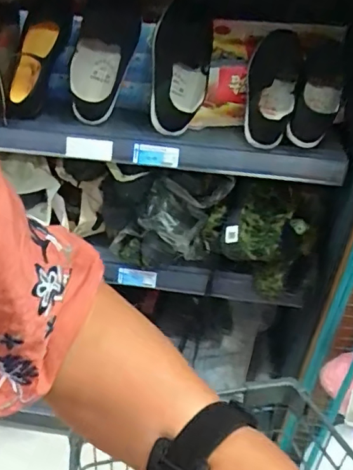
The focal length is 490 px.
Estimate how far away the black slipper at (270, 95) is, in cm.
90.2
